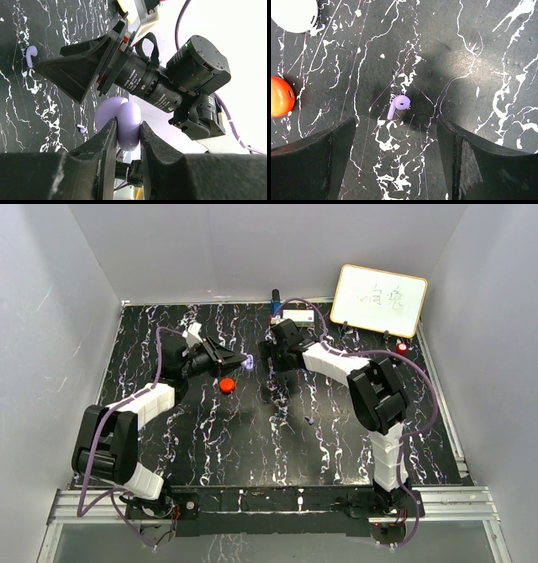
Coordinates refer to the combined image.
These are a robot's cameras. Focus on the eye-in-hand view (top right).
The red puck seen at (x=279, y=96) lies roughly 6 inches from the fingertips.
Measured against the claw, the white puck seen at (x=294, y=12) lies left.
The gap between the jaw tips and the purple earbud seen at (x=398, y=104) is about 1 inch.
